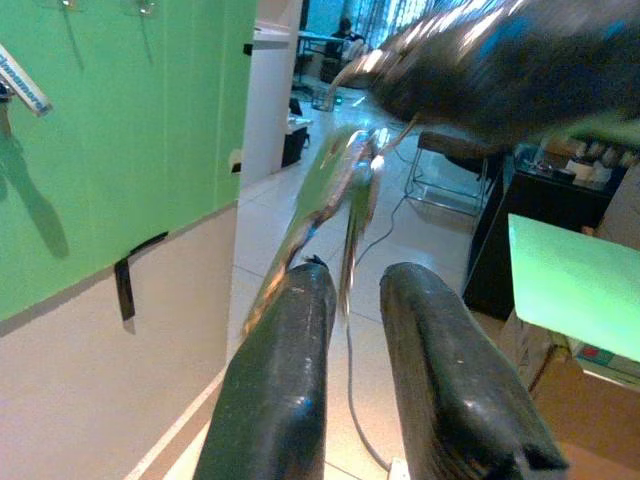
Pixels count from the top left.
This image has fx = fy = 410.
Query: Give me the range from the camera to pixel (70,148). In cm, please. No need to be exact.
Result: 36cm
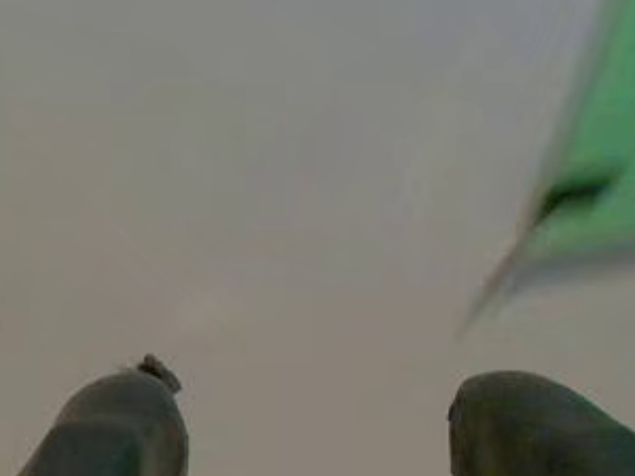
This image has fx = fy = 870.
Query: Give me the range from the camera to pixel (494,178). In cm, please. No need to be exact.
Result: 33cm
